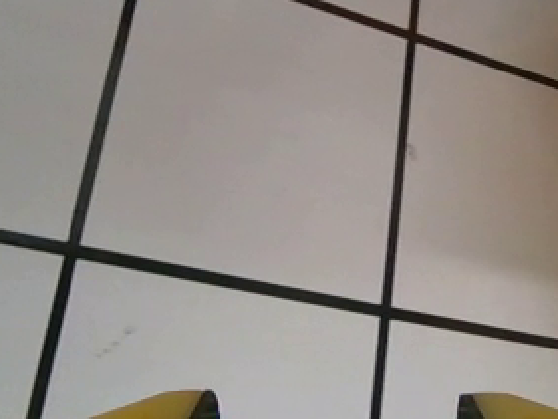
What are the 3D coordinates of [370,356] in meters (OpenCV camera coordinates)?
(0.029, 0.046, 0.251)

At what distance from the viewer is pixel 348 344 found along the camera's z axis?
0.249m

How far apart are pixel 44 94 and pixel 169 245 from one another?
57 millimetres

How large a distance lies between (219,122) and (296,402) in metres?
0.088

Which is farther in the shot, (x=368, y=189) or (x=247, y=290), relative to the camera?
(x=368, y=189)

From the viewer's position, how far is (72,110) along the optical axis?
0.761 ft

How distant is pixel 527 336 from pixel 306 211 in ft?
0.300

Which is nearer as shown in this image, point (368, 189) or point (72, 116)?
point (72, 116)

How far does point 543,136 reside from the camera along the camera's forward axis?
0.294 m

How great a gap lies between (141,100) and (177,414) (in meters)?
0.166

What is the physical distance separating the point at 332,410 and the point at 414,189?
0.078 metres

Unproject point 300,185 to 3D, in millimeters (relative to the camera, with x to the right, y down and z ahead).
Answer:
(7, -8, 253)

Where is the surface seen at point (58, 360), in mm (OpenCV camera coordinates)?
(-59, 40, 218)

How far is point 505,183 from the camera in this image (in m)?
0.282

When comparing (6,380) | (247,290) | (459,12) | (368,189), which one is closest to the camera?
(6,380)

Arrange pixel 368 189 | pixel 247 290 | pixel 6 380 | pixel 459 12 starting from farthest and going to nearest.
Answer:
pixel 459 12 > pixel 368 189 > pixel 247 290 > pixel 6 380

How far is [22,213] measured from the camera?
22.2 cm

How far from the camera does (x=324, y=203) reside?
25.5 centimetres

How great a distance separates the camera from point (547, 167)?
0.291 metres

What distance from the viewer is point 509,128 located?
0.288 metres

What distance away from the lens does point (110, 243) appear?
22.9cm

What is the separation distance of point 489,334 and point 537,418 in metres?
0.190
